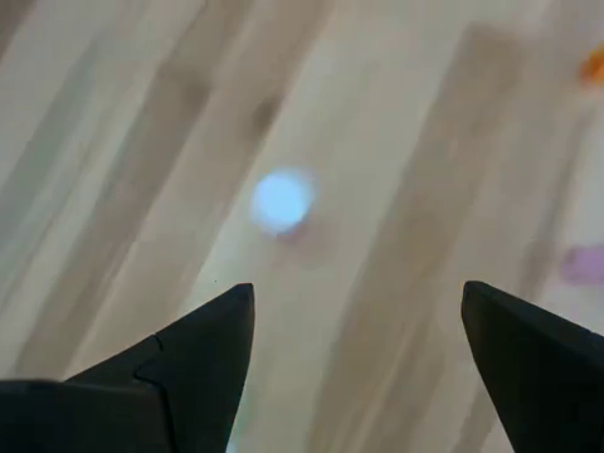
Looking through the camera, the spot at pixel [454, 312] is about 9.4 inches away.
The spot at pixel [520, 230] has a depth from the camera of 9.7 inches.
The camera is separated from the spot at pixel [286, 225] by 7.4 inches.
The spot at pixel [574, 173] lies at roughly 9.9 inches from the camera.
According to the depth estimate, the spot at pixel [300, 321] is 9.4 inches from the camera.
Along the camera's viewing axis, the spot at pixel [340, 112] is 10.2 inches out.
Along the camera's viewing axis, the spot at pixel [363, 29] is 10.6 inches out.
